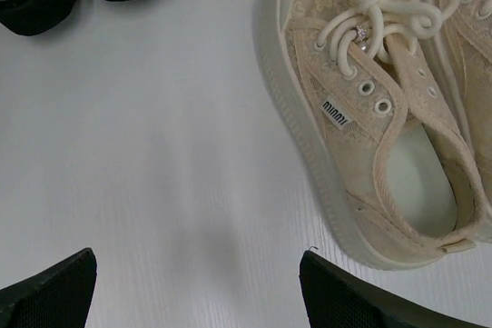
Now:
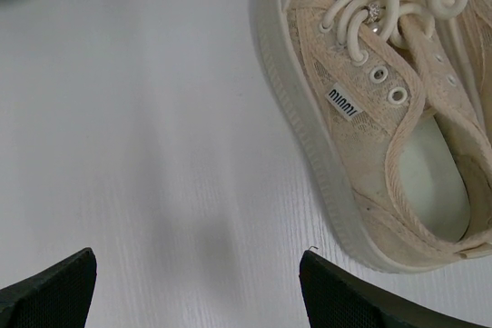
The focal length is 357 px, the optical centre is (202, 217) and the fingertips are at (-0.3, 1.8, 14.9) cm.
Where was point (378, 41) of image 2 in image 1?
[365, 58]
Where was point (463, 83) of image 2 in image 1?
[447, 94]
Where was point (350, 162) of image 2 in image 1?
[343, 166]
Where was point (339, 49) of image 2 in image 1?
[332, 65]
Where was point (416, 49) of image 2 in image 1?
[399, 65]
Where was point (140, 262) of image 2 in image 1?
[153, 260]
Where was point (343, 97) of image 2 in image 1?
[335, 108]
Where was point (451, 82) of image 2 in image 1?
[432, 93]
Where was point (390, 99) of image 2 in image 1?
[376, 110]
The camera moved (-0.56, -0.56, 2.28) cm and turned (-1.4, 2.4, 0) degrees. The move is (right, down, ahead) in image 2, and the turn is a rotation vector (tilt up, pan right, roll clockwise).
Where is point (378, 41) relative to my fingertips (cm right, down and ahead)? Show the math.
Match in image 1: (365, 58)
Lens distortion: small
Without the rotation = (365, 58) rotated by (1.4, -2.4, 0) degrees = (349, 50)
Disparity in x = 349 - 378 = -29 px
Pixels from centre = 349 - 202 = 147 px
Depth = (focal length · move right - pixels from centre · move ahead) / disparity = (357 · (-0.56) - 147 · 2.28) / (-29) = (-199.92 - 335.16) / (-29) = -535.08 / (-29) = 18.5 cm
Right of the camera ≈ 9.2 cm
Down from the camera ≈ -9.2 cm
Offset = (right, down, depth) - fingertips = (9.2, -9.2, 18.5) - (-0.3, 1.8, 14.9) = (9.5, -11.0, 3.6) cm
Would the fingertips close on that exact spot? no
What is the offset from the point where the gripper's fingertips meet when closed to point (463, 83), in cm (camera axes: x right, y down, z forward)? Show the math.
Match in image 1: (447, 94)
Lens distortion: small
Without the rotation = (447, 94) rotated by (1.4, -2.4, 0) degrees = (428, 88)
Disparity in x = 428 - 463 = -35 px
Pixels from centre = 428 - 202 = 226 px
Depth = (focal length · move right - pixels from centre · move ahead) / disparity = (357 · (-0.56) - 226 · 2.28) / (-35) = (-199.92 - 515.28) / (-35) = -715.2 / (-35) = 20.4 cm
Right of the camera ≈ 15.1 cm
Down from the camera ≈ -7.8 cm
Offset = (right, down, depth) - fingertips = (15.1, -7.8, 20.4) - (-0.3, 1.8, 14.9) = (15.4, -9.6, 5.5) cm
Would the fingertips close on that exact spot? no
